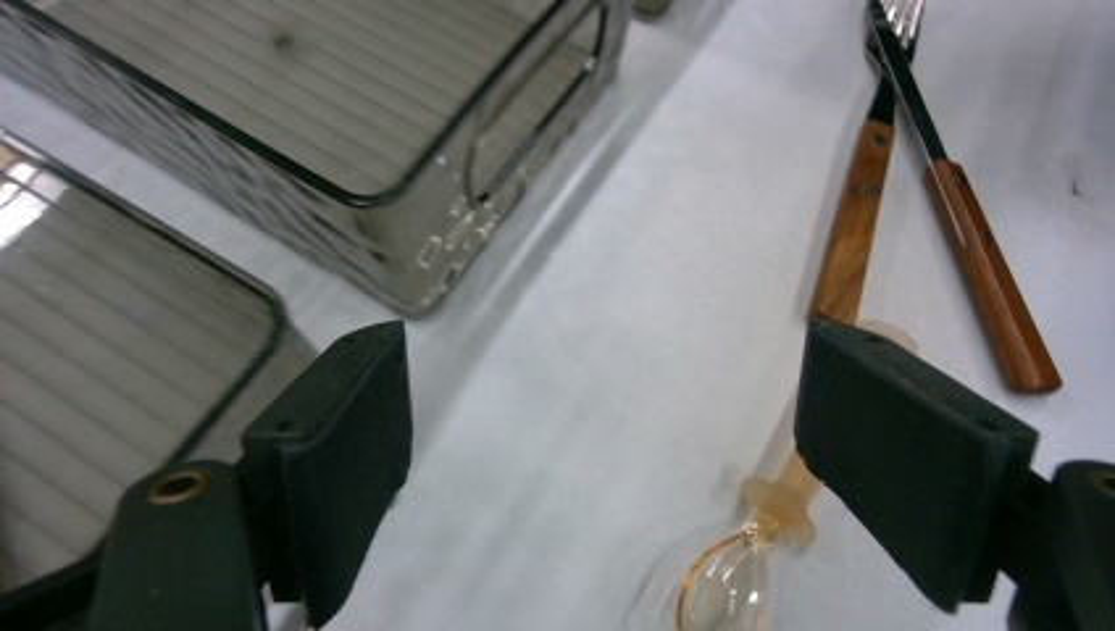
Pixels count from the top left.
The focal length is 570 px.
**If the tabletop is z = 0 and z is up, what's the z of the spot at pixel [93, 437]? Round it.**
roughly 0 inches

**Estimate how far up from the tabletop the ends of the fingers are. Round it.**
roughly 3 inches

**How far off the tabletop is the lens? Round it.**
roughly 8 inches

